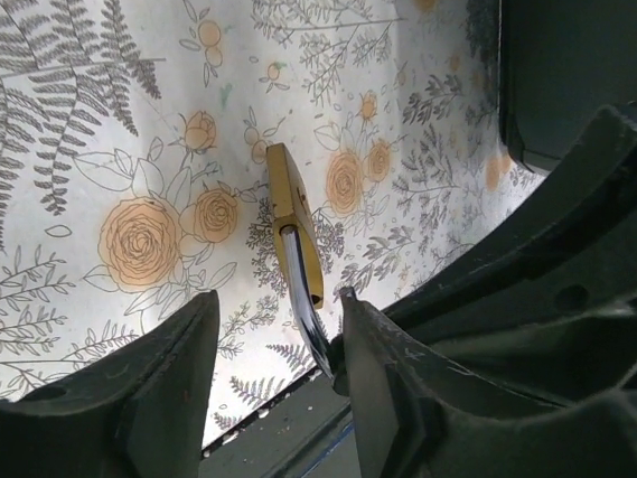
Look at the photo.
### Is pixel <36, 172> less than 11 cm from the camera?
No

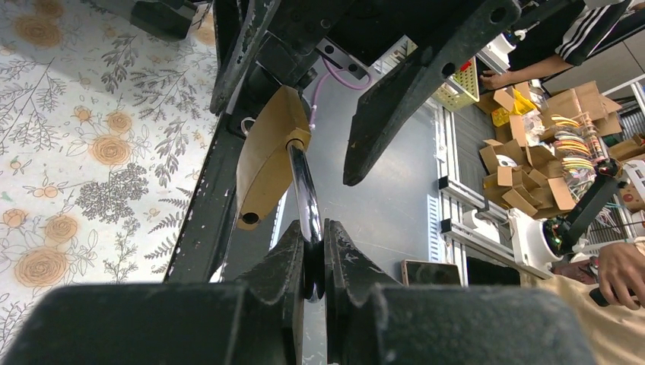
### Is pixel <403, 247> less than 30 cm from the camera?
No

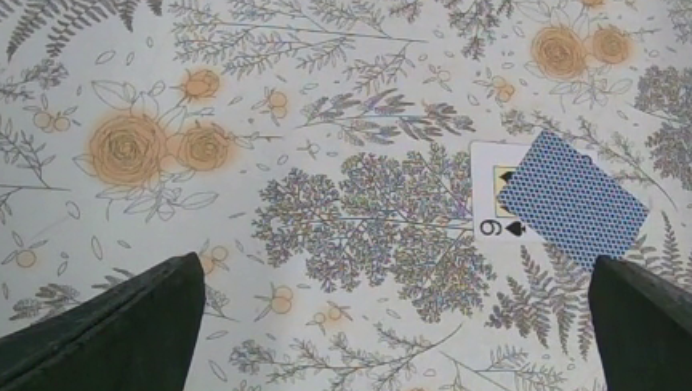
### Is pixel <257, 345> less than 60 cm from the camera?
Yes

